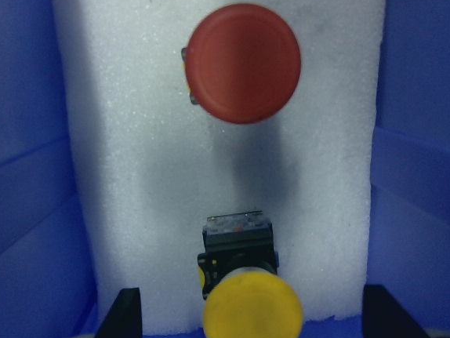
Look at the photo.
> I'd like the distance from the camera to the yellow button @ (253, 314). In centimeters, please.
It's about 13.7 cm away.
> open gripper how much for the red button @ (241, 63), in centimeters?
Close to 3.7 cm.
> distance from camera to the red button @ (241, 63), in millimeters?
Its depth is about 115 mm.
